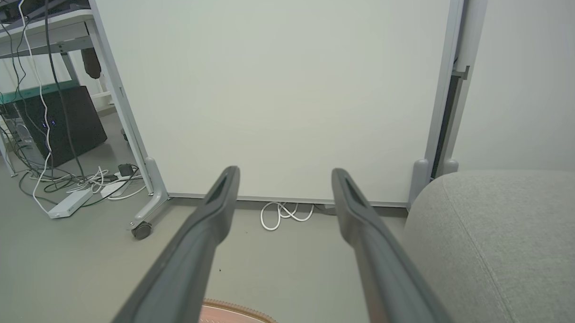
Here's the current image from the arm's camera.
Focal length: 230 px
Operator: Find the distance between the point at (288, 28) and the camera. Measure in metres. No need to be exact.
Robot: 0.61 metres.
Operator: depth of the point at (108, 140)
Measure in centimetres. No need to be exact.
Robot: 204 centimetres.
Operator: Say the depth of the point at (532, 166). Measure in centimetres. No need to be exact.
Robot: 64 centimetres.
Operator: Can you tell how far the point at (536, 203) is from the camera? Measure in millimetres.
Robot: 308 millimetres.
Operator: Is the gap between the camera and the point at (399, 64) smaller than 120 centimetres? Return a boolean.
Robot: True
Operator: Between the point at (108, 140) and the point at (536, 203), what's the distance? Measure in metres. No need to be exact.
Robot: 2.63 metres.
